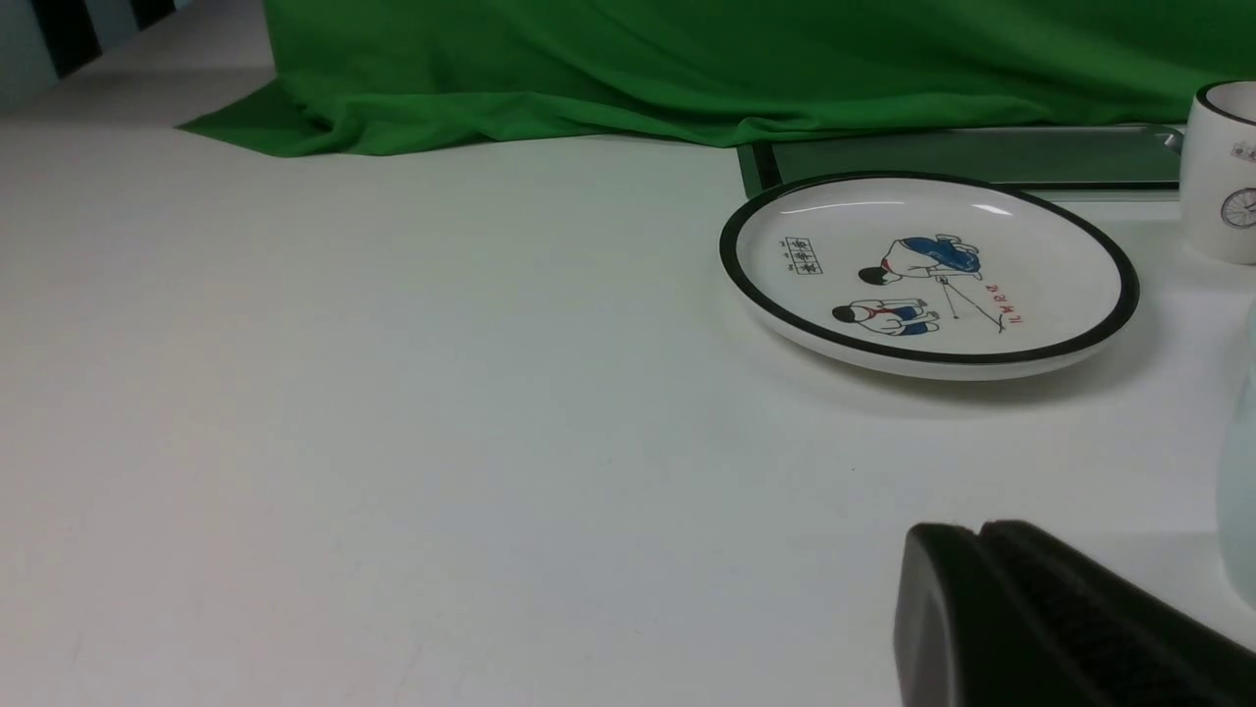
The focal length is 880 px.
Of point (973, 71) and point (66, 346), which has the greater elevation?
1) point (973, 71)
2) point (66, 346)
1
